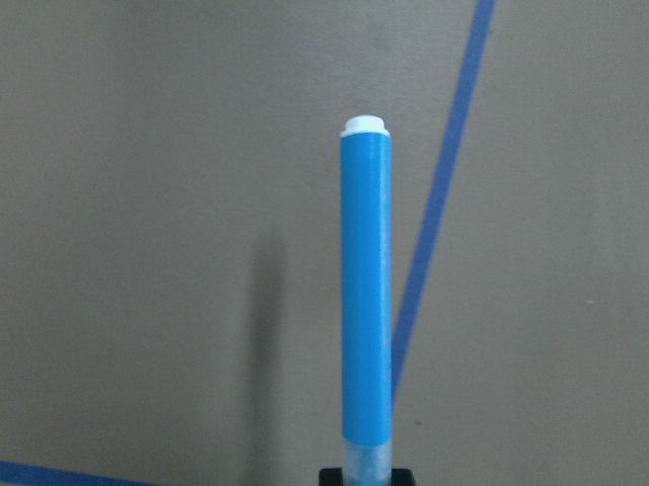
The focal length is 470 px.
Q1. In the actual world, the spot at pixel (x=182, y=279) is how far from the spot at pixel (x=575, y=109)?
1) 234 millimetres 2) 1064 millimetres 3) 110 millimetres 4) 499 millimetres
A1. 1)

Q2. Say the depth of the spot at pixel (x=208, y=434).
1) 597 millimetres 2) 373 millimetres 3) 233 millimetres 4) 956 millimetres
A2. 3)

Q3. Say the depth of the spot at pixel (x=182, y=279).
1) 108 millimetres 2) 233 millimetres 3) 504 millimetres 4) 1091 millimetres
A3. 2)

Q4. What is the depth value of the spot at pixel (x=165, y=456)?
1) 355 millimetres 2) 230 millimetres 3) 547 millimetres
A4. 2)

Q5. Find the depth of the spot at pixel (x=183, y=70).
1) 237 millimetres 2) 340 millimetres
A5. 1)

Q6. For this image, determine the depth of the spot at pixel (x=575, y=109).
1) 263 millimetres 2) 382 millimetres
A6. 1)

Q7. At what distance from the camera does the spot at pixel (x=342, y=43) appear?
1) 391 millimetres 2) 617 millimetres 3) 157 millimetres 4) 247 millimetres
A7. 4)

